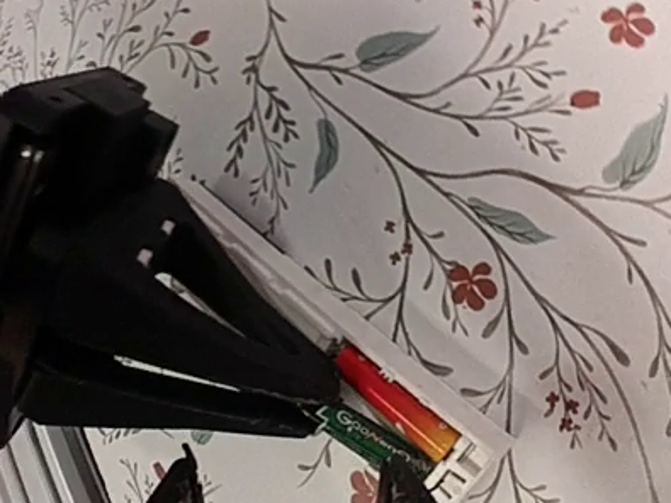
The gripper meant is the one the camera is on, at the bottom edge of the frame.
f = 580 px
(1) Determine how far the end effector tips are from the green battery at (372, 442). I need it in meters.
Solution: Approximately 0.060 m.
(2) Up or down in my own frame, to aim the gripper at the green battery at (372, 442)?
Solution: Down.
